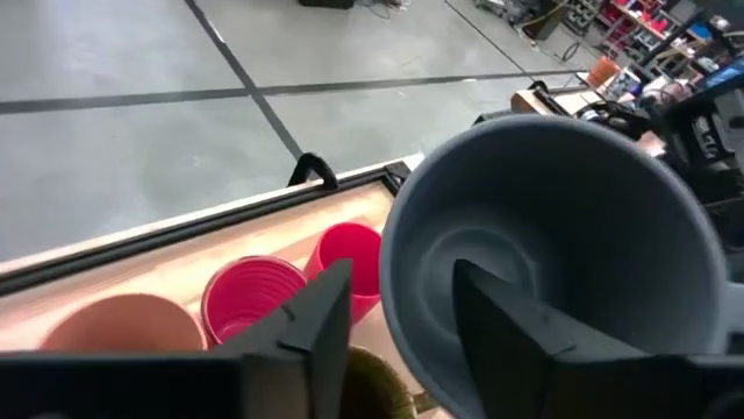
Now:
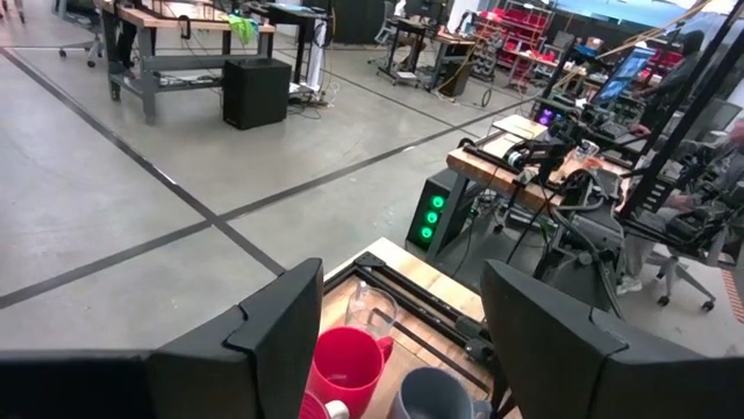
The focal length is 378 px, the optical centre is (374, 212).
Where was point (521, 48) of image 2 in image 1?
[632, 6]
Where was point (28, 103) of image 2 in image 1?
out of view
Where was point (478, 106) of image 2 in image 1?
[558, 58]
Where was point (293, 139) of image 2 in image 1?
[354, 32]
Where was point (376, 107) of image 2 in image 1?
[450, 25]
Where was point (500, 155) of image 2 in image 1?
[571, 110]
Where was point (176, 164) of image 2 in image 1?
[228, 21]
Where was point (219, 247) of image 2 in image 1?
[250, 119]
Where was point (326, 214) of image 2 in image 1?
[365, 121]
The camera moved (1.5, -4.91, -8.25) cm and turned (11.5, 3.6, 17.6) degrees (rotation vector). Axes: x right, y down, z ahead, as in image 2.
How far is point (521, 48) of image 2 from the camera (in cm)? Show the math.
In image 1: (632, 6)
Lens distortion: small
Corrected for the turn = (632, 6) rotated by (-11.5, -3.6, -17.6) degrees = (523, 45)
Disparity in y = 45 - 48 = -3 px, too small to triangulate
Depth by eye: about 562.8 cm
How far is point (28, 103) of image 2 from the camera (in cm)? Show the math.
In image 1: out of view, so can't triangulate
Depth by eye: about 300.1 cm
